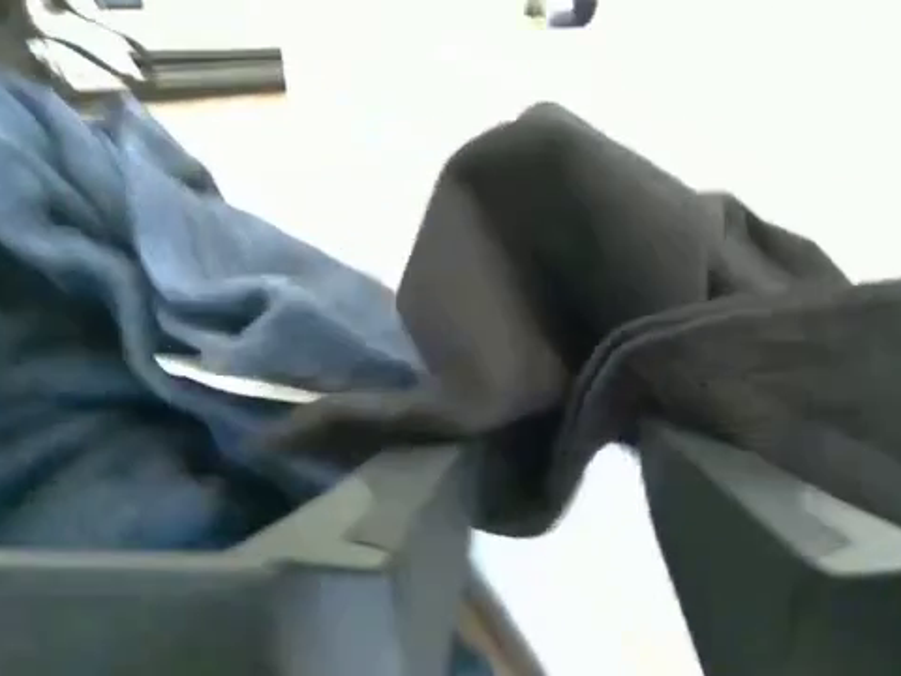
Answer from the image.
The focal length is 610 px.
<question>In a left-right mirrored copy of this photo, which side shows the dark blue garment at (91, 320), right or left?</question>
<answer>right</answer>
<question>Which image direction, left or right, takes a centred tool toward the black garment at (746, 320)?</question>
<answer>right</answer>
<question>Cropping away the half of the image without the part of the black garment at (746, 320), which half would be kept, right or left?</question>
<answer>right</answer>
